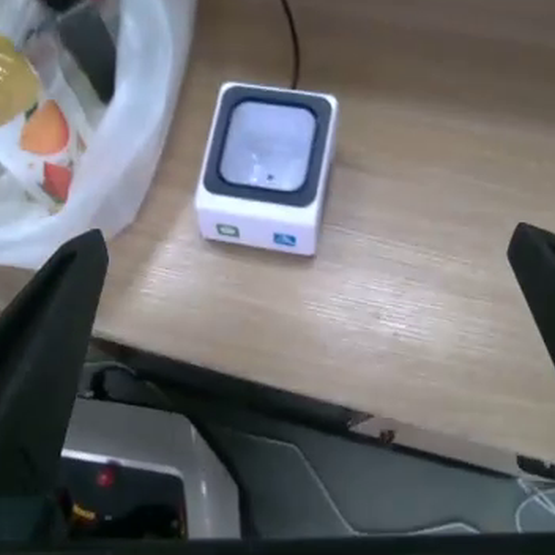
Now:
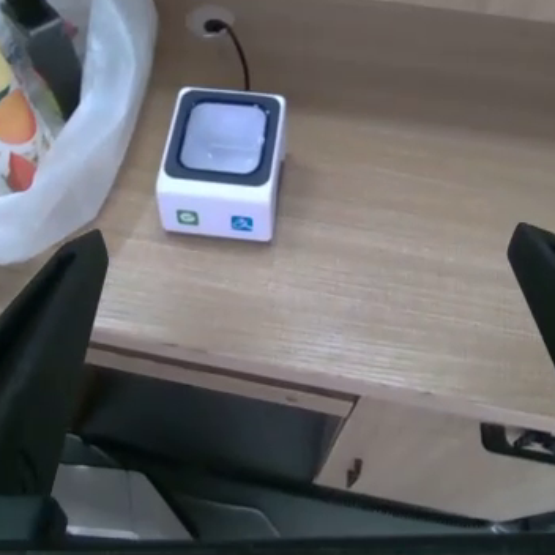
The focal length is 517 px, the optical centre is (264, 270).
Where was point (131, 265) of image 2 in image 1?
[167, 274]
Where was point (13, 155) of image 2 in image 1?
[47, 164]
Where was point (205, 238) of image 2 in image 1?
[246, 248]
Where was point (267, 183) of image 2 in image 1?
[312, 204]
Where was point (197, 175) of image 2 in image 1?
[238, 192]
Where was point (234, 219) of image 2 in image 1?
[276, 236]
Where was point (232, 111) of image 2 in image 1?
[278, 113]
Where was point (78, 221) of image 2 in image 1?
[116, 226]
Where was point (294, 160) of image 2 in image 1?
[344, 157]
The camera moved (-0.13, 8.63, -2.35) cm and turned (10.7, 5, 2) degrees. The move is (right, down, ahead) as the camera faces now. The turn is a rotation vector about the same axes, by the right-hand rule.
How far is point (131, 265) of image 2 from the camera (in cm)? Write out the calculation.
Same point in image 1: (167, 274)
Lens distortion: small
With the camera's turn undone = (167, 274) rotated by (-10.7, -5, -2) degrees = (119, 377)
Parallax in y = 377 − 265 = 112 px
Pixels from centre = 377 − 270 = 107 px
Depth = (focal length × move down − pixels from centre × move ahead) / parallax = (517 × 8.63 − 107 × (-2.35)) / 112 = (4461.71 − (-251.45)) / 112 = 4713.16 / 112 = 42.1 cm
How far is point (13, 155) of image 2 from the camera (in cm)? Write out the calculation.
Same point in image 1: (47, 164)
Lens distortion: small
With the camera's turn undone = (47, 164) rotated by (-10.7, -5, -2) degrees = (-5, 268)
Parallax in y = 268 − 155 = 113 px
Pixels from centre = 268 − 270 = -2 px
Depth = (focal length × move down − pixels from centre × move ahead) / parallax = (517 × 8.63 − (-2) × (-2.35)) / 113 = (4461.71 − 4.7) / 113 = 4457.01 / 113 = 39.4 cm
